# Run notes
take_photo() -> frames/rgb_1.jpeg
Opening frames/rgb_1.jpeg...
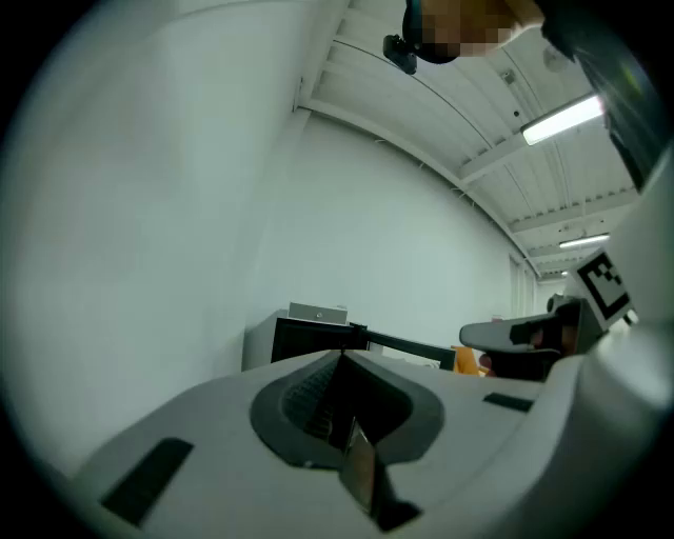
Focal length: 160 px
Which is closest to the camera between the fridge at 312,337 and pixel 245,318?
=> the fridge at 312,337
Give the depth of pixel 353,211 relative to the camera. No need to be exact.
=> 45 inches
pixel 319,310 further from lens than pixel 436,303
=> no
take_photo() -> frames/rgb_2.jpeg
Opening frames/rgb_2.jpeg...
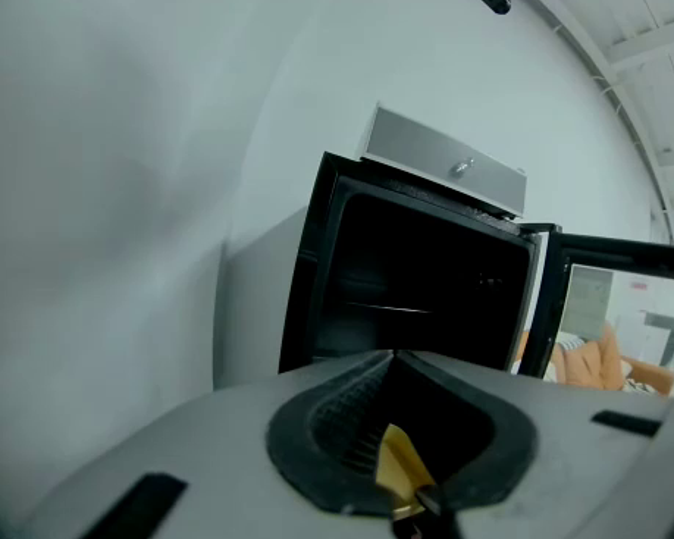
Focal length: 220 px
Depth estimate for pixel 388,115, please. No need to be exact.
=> 8 inches
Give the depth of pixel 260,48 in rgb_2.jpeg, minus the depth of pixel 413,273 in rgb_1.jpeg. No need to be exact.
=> -33 inches
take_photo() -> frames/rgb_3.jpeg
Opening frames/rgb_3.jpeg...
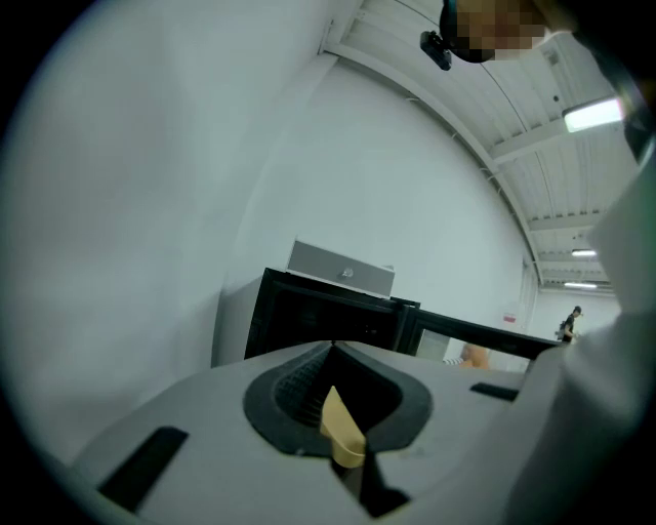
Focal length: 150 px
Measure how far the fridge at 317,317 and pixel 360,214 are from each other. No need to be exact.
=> 22 inches
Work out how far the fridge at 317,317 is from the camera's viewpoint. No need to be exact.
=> 14 inches
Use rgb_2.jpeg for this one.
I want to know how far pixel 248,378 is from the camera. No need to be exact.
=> 24 inches
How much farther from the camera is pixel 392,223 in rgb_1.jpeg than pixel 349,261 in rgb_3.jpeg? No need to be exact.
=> 36 inches
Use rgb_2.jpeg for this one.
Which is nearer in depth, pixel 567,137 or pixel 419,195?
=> pixel 419,195
